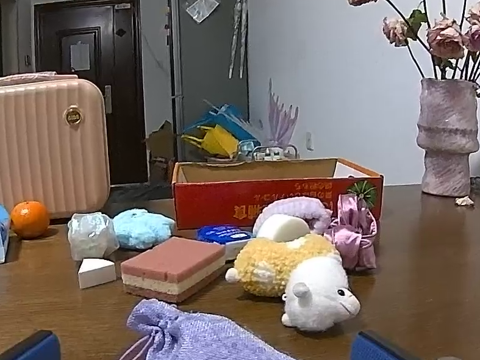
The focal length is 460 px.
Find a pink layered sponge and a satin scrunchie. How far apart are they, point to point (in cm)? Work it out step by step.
Pink layered sponge: at (172, 266), depth ≈ 44.8 cm
Satin scrunchie: at (355, 235), depth ≈ 47.4 cm
Gap across the image ≈ 19.6 cm
Depth gap = 47.4 − 44.8 = 2.6 cm
Total distance = √(gap across the image² + depth gap²) = √(19.6² + 2.6²) = 19.8 cm
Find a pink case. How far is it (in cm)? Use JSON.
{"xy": [21, 144], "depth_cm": 69.4}
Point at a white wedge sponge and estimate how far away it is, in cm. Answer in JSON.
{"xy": [95, 271], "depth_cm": 48.3}
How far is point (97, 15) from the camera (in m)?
4.587
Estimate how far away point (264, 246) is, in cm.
43.8
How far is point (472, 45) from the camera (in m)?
0.701
